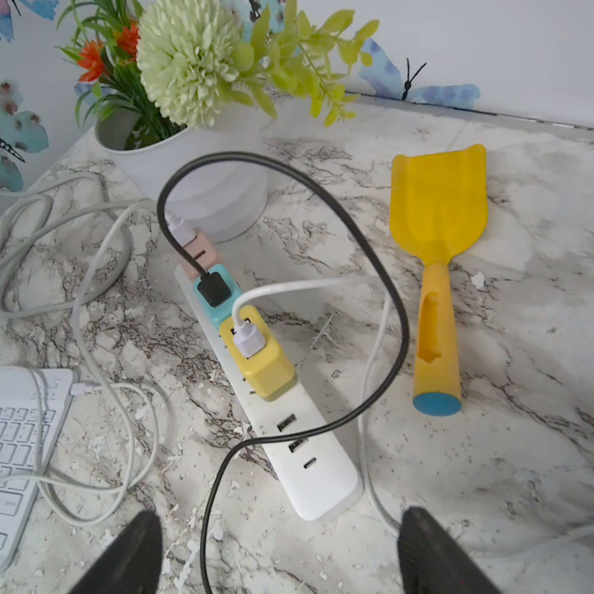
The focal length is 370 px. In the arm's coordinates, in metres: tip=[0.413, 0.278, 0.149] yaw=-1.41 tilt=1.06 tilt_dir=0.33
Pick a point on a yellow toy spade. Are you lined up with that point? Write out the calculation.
Yellow toy spade: pixel (437, 224)
Where the gripper would land if lowered straight down: (346, 558)
Gap right in the picture ≈ 0.094 m
Gap up in the picture ≈ 0.207 m
Picture right, in the arm's axes = (cos(yaw), sin(yaw)) = (cos(-1.41), sin(-1.41)) = (0.160, -0.987)
Picture up, in the arm's axes = (-sin(yaw), cos(yaw)) = (0.987, 0.160)
Move = gap right × picture right + gap up × picture up = 0.094 × (0.160, -0.987) + 0.207 × (0.987, 0.160) = (0.219, -0.060) m
Goal = tip + move = (0.413, 0.278) + (0.219, -0.060) = (0.632, 0.218) m
Distance to move = √(0.219² + (-0.060)²) = 0.227 m
Lined up (within 0.02 m)? 0.227 ≥ 0.02, so no
